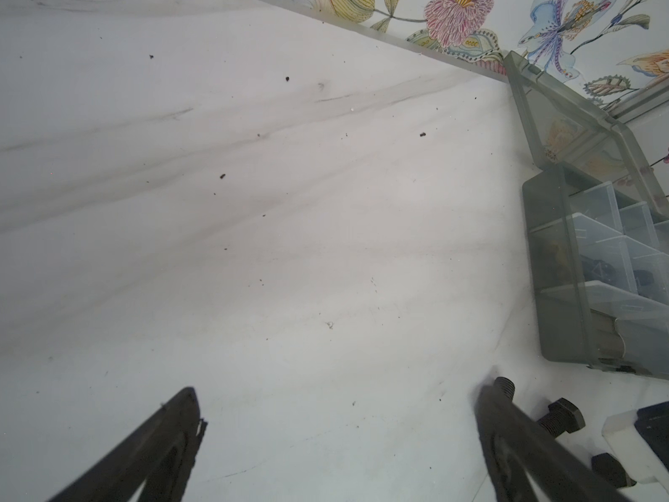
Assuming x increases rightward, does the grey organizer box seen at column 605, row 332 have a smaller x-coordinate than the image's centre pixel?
no
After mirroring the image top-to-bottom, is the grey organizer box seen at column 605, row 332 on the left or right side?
right
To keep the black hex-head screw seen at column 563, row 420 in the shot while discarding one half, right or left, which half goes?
left
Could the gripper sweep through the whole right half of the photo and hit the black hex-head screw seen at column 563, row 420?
yes
